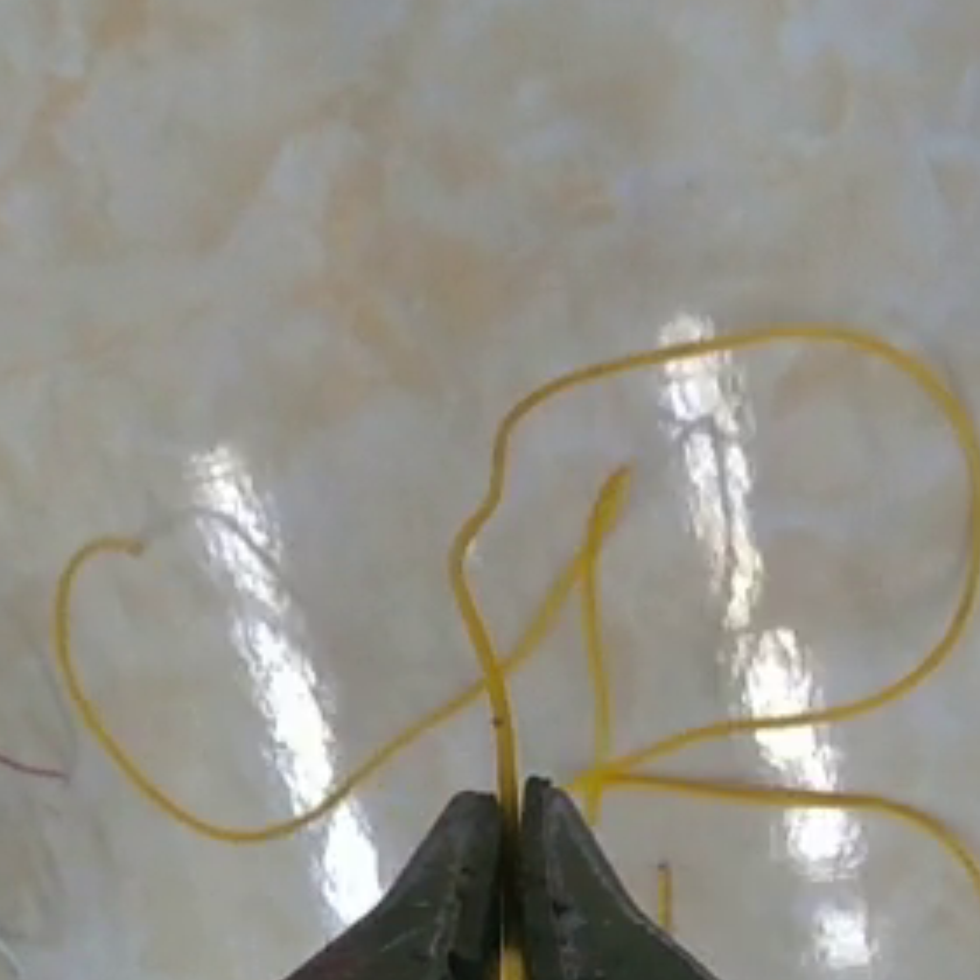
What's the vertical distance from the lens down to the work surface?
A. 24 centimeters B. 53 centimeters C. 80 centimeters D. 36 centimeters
A.
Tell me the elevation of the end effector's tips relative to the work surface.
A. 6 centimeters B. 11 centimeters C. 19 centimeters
B.
